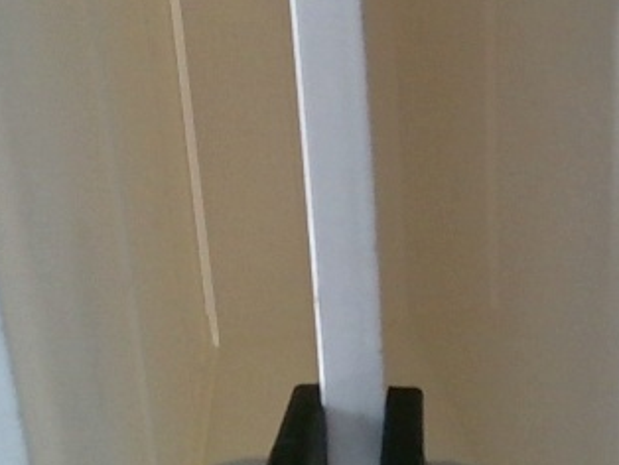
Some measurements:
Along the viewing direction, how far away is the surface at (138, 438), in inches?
9.4

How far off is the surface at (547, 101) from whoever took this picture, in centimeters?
20.4

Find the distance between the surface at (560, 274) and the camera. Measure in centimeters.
20.9

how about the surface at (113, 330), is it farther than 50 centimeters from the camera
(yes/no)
No

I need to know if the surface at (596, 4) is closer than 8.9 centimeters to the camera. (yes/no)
No

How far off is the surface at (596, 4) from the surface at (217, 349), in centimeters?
37.4

